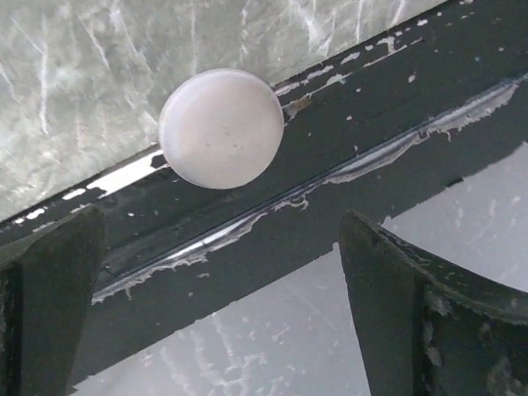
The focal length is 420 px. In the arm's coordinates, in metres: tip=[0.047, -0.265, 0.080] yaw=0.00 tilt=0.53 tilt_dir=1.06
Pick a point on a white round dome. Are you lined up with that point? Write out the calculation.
White round dome: pixel (222, 120)
Where the gripper would land: (189, 151)
Offset right in the image ~ 0.016 m
Offset up in the image ~ 0.015 m
Image right, in the arm's axes = (cos(yaw), sin(yaw)) = (cos(0.00), sin(0.00)) = (1.000, 0.000)
Image up, in the arm's axes = (-sin(yaw), cos(yaw)) = (0.000, 1.000)
Move = offset right * image right + offset up * image up = 0.016 * (1.000, 0.000) + 0.015 * (0.000, 1.000) = (0.016, 0.015) m
Target = tip + move = (0.047, -0.265) + (0.016, 0.015) = (0.063, -0.250) m
Length of the move = sqrt(0.016**2 + 0.015**2) = 0.022 m
Lined up (within 0.02 m)? 0.022 >= 0.02, so no
